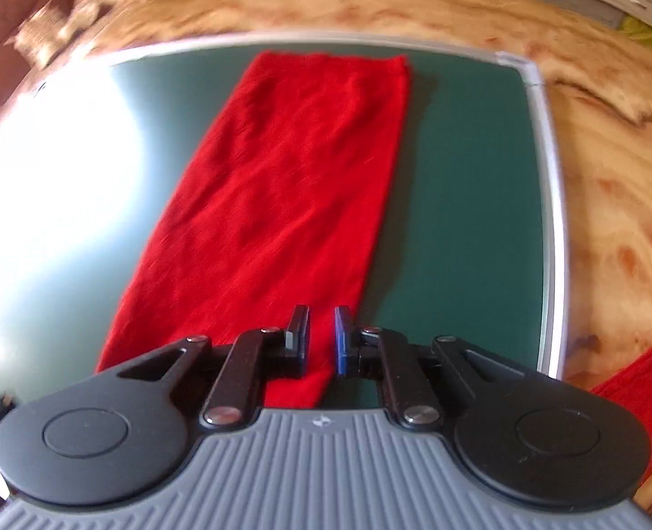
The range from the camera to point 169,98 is 32 cm.
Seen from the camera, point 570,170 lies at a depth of 23 cm.
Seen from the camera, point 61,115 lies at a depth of 37 cm.
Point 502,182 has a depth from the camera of 23 cm.
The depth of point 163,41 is 41 cm.
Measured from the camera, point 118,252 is 25 cm away.
